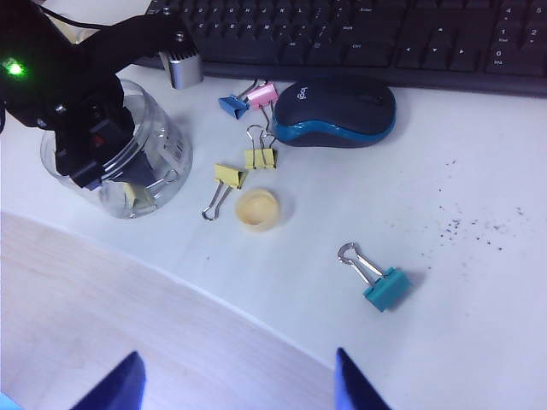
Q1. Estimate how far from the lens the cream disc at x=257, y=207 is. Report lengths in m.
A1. Around 0.300 m.

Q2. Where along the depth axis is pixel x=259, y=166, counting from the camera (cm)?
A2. Around 32.1 cm.

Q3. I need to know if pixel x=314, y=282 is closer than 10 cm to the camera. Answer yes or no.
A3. No.

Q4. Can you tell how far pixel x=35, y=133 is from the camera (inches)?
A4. Around 17.4 in.

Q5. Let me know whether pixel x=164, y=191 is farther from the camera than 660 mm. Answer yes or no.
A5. No.

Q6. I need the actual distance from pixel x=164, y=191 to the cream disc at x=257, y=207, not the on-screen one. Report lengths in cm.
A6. Around 8.6 cm.

